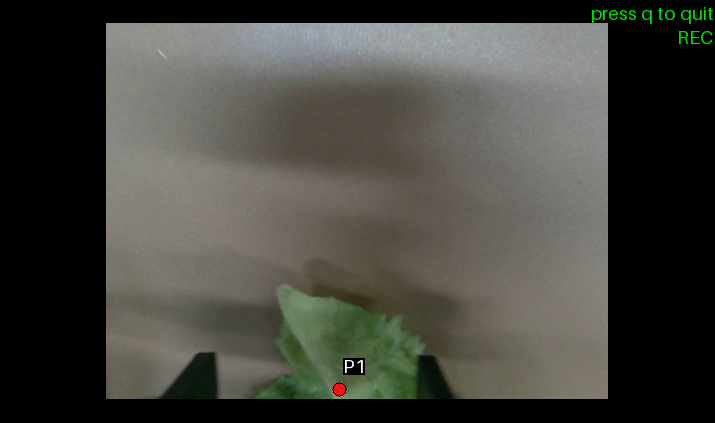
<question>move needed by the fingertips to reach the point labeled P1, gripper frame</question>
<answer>right: 0.8 centimeters / down: 0.7 centimeters / back: 0.2 centimeters</answer>
